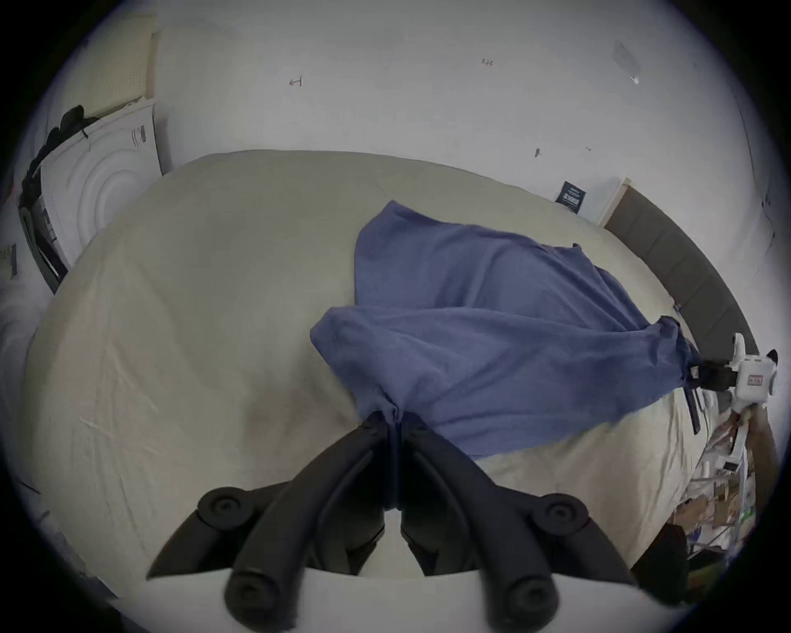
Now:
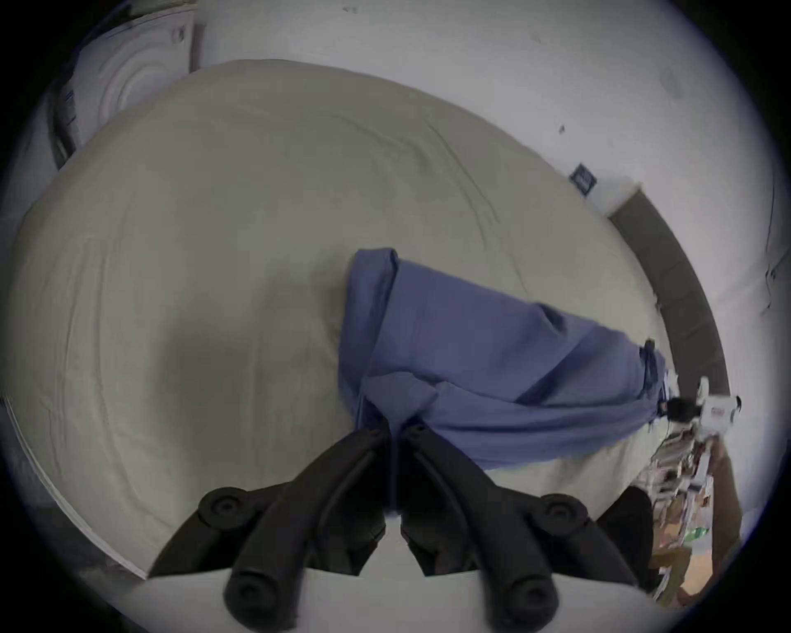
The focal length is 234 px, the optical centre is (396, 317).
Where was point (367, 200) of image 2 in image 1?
[297, 413]
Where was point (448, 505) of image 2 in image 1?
on the gripper
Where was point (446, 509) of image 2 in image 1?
on the gripper
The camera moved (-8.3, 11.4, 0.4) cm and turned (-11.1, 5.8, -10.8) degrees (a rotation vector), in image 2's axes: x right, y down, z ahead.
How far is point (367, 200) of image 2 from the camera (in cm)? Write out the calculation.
Match in image 1: (297, 413)
Lens distortion: too large to triangulate
Estimated depth ≈ 16.1 cm
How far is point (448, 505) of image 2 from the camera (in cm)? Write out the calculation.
Match in image 1: it moves with the camera, so can't triangulate
Estimated depth ≈ 5.3 cm
